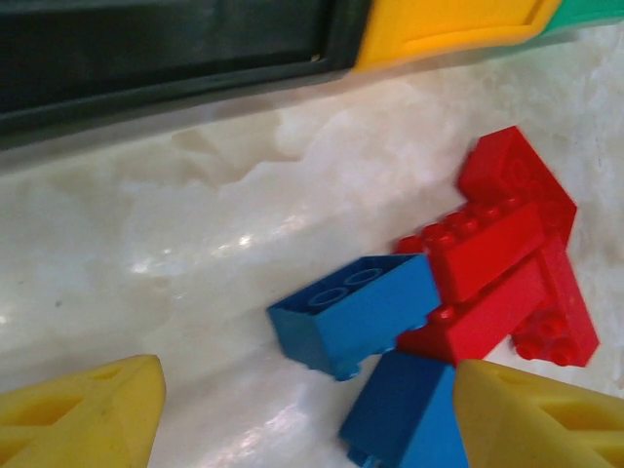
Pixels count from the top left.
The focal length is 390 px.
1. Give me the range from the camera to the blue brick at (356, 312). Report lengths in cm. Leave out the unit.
11.3
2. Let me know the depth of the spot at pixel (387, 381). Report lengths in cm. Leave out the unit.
14.4
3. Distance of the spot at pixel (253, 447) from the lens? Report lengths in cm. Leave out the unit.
12.6
